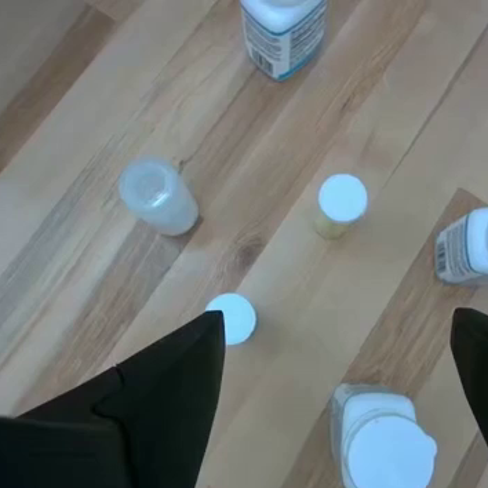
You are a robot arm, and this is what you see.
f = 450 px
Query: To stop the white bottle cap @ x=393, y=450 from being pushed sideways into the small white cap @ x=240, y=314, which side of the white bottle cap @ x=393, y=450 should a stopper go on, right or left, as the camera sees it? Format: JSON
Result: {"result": "left"}
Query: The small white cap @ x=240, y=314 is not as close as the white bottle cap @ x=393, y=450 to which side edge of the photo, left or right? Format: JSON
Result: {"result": "right"}
